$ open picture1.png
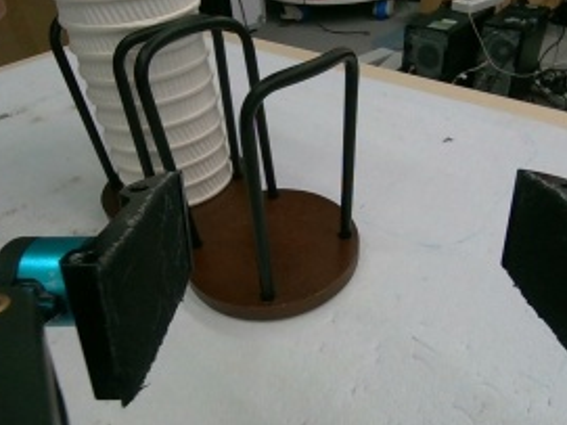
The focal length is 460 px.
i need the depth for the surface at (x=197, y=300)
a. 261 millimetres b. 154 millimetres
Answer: a
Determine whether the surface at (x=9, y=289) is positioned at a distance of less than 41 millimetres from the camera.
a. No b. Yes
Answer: a
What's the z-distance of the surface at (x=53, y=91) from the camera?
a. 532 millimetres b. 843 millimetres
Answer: a
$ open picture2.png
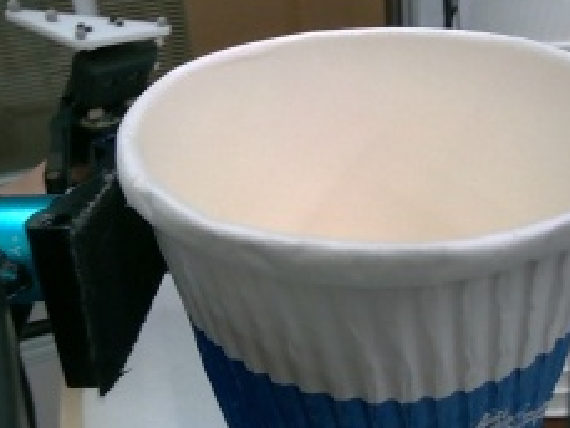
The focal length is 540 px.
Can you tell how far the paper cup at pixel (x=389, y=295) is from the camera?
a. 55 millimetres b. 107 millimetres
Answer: a
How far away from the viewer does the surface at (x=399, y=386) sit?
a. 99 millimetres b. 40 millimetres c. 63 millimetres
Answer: c
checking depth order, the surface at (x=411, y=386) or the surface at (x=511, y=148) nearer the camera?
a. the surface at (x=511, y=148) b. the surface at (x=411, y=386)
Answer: b
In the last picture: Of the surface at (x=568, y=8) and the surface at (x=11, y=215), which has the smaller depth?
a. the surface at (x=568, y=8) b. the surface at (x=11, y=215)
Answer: b
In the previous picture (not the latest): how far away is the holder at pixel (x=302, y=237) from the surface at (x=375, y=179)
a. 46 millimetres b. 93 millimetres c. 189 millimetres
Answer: b
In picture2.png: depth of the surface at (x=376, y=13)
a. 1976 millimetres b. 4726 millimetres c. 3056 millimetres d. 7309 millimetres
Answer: a
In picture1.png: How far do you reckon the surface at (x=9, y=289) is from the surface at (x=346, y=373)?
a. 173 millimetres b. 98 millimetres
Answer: a
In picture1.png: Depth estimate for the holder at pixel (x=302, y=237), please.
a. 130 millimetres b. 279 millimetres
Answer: b
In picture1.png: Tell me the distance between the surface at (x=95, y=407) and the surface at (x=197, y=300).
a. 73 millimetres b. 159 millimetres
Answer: a
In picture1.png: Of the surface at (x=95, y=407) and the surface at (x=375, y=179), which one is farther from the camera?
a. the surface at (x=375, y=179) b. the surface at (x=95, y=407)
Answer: a
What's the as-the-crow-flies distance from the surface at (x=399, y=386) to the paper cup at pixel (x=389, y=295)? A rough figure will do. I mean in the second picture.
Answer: 15 millimetres
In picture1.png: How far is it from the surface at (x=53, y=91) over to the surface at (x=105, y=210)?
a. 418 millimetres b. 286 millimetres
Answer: b
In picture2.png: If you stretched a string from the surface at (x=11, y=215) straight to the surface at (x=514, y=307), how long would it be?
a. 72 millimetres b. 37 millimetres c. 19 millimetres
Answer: a
